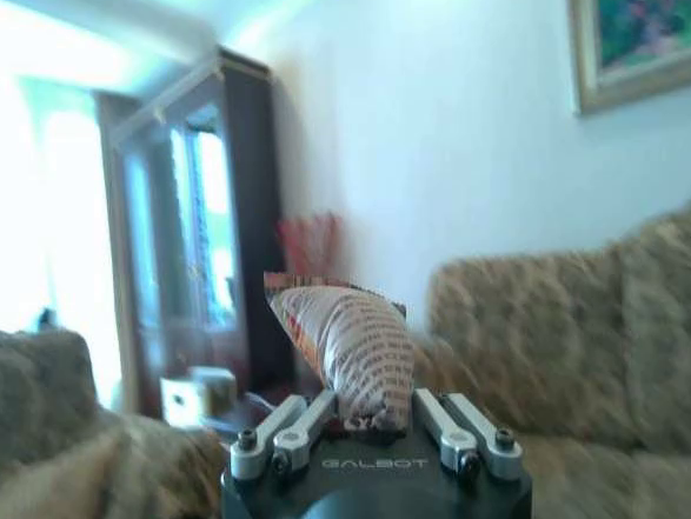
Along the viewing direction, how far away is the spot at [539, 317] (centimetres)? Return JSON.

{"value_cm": 148}

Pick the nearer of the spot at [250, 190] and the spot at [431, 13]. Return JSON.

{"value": "spot at [431, 13]"}

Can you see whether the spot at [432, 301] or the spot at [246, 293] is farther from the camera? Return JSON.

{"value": "spot at [246, 293]"}

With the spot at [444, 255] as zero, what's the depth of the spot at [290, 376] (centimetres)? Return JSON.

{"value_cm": 63}

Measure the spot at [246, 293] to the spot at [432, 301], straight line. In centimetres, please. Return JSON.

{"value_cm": 123}

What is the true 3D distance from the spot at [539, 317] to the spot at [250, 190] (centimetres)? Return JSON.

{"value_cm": 180}

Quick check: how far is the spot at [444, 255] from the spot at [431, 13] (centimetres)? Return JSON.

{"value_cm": 97}

